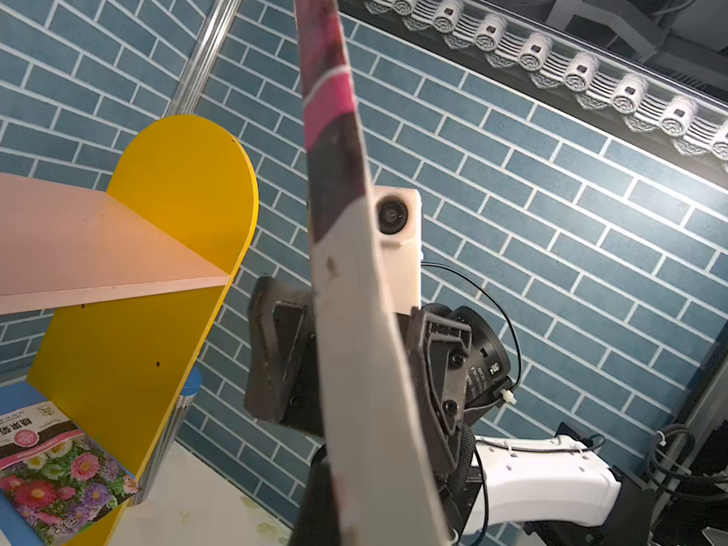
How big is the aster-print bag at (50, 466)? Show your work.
True size ≈ 16.5 cm
Opposite edges: (5, 414), (97, 520)
Size in the image = √((97 - 5)² + (520 - 414)²) = 140 px
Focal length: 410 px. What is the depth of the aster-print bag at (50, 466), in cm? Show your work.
Distance from the camera = focal length · true size / size in the image = 410 · 16.5 / 140 = 48.3 cm
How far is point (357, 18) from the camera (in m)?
0.770
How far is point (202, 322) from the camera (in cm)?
48.6
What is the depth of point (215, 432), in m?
0.833
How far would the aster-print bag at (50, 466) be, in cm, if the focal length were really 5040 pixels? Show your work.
Distance from the camera = focal length · true size / size in the image = 5040 · 16.5 / 140 = 594.0 cm
